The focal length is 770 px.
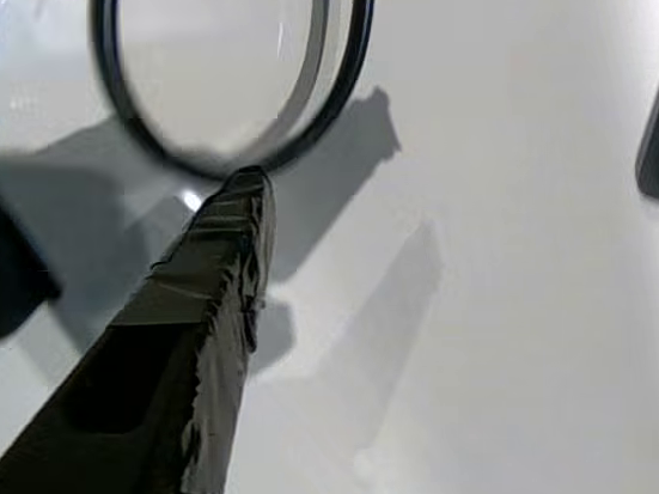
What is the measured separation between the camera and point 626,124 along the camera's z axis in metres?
0.26

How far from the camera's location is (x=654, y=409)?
31.0 cm

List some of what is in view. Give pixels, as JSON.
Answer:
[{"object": "thin black cable", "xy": [168, 156]}]

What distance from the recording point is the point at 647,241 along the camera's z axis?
0.28 metres

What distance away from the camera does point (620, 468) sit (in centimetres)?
31.2
